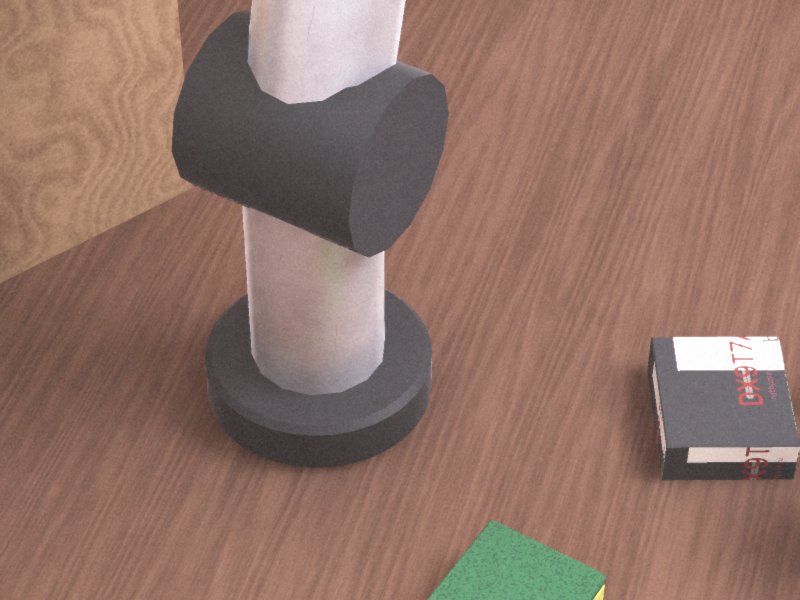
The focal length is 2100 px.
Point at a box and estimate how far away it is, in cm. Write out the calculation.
Position in the image: (722, 409)
Endpoints: (652, 408), (792, 408)
Size in the image = 792 - 652 = 140 px
Actual size: about 7.9 cm
Distance from the camera = focal length * actual size / size in the image = 2100 * 7.9 / 140 = 118.5 cm
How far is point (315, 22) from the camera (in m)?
1.040
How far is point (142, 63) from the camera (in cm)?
128.7
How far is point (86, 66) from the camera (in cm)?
125.8
